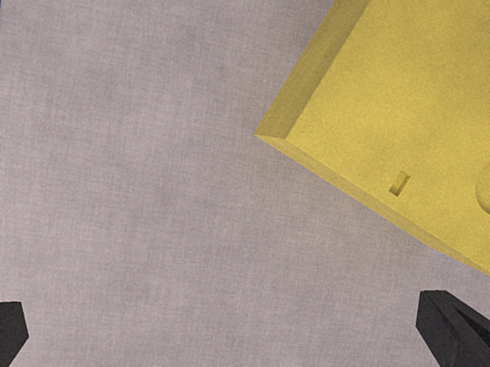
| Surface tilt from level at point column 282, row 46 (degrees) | 0 |
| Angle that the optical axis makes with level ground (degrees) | 76 |
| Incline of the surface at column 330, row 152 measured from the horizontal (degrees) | 0 |
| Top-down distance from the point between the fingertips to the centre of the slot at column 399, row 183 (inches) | 4.0 |
